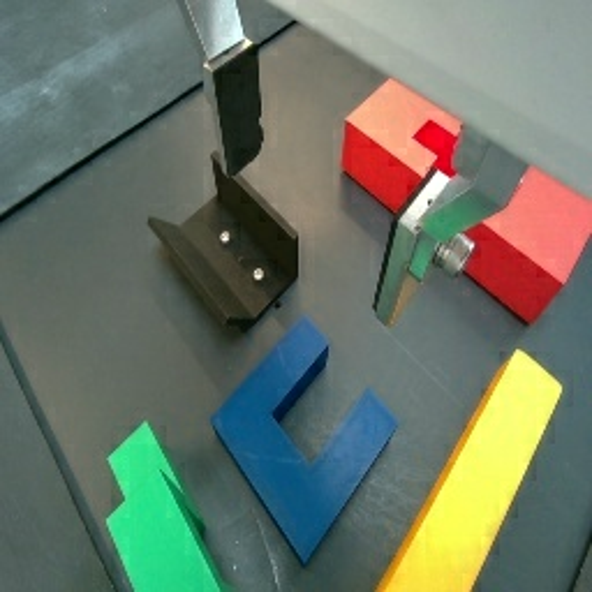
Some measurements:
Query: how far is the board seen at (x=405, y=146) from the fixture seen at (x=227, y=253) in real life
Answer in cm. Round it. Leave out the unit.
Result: 20
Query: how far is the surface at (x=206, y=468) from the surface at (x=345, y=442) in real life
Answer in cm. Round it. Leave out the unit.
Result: 11
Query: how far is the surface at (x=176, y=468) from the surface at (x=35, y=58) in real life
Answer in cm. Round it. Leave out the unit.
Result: 38
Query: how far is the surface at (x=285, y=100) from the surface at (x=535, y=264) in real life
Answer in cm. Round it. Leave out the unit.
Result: 33
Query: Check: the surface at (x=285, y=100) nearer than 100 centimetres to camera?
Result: yes
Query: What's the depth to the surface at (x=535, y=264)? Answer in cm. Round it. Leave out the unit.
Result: 30
